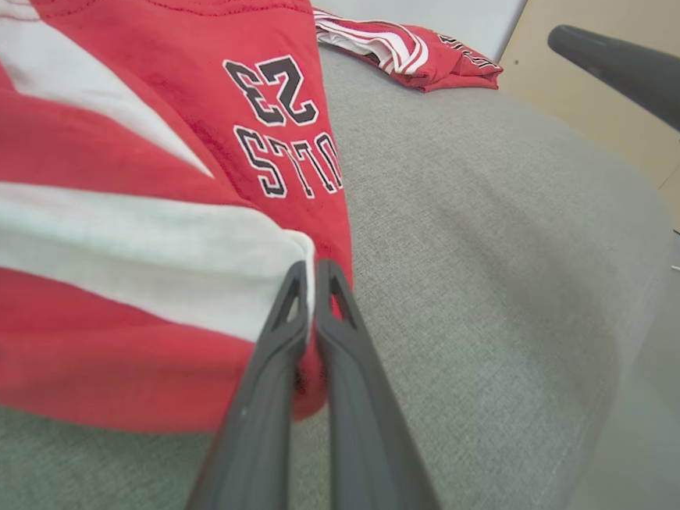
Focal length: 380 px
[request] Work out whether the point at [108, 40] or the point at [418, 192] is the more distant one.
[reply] I'd go with the point at [418, 192].
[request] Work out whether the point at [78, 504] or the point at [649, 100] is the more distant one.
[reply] I'd go with the point at [649, 100].
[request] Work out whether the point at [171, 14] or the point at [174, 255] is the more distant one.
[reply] I'd go with the point at [171, 14].
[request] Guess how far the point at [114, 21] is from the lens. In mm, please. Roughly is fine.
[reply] 136 mm.
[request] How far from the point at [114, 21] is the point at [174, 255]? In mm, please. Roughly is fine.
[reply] It comes to 99 mm.
